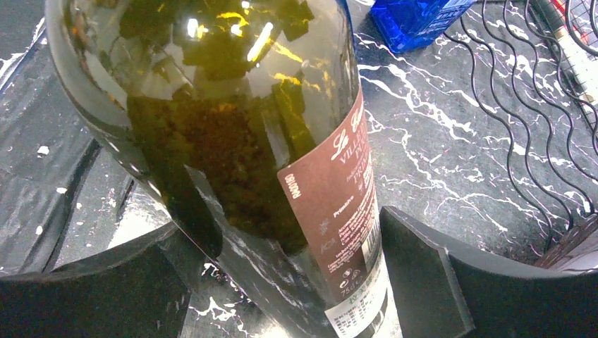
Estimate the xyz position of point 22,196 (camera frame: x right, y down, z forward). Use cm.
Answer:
(-17.4, 1.6, 19.0)

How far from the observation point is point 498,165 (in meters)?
0.319

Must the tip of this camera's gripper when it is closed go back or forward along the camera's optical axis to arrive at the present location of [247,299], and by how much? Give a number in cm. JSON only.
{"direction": "forward", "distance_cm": 6.1}

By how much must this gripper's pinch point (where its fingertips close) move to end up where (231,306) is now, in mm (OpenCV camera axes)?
(-44, 72, 56)

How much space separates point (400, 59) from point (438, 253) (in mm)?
282

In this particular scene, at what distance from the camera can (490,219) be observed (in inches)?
11.64

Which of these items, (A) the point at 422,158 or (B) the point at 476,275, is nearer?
(B) the point at 476,275

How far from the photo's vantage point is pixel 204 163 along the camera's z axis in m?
0.064

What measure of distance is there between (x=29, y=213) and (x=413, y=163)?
295 mm

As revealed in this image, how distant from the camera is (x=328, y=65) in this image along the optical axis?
66 millimetres

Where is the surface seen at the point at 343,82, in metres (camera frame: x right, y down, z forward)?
(0.010, -0.021, 0.071)

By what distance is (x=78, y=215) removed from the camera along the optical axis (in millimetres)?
203

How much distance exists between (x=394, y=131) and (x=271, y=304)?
21.9 cm

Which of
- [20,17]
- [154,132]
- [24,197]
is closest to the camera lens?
[154,132]

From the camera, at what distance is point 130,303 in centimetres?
7.7

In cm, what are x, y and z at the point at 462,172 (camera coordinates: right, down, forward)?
(16.2, 0.1, 30.2)

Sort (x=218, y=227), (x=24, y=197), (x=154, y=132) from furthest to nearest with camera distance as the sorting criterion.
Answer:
(x=24, y=197)
(x=218, y=227)
(x=154, y=132)

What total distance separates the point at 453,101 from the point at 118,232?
332 millimetres

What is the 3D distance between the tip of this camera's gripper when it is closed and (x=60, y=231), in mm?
161

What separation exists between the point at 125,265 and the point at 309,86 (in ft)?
0.210

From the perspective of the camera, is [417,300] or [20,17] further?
[20,17]

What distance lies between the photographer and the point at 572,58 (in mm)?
382

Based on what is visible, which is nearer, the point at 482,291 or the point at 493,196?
the point at 482,291

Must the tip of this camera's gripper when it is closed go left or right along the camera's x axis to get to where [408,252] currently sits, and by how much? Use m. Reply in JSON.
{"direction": "right", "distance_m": 0.041}

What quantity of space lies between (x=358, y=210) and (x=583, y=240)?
27.8 cm

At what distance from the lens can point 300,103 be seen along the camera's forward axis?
2.50 inches

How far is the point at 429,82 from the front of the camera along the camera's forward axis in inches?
12.73
